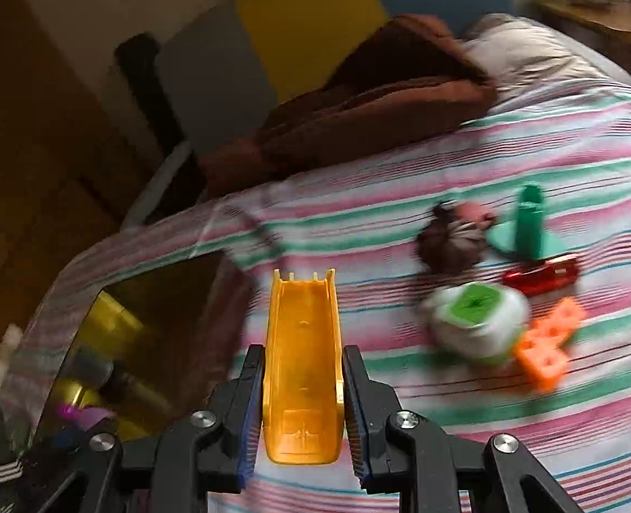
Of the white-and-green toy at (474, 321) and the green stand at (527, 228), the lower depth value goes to the white-and-green toy.
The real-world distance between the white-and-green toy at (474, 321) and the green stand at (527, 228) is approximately 4 inches.
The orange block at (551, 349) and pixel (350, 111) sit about 15 inches from each other.
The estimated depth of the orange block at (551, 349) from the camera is 7 inches.
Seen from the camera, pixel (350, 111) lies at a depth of 17 inches.
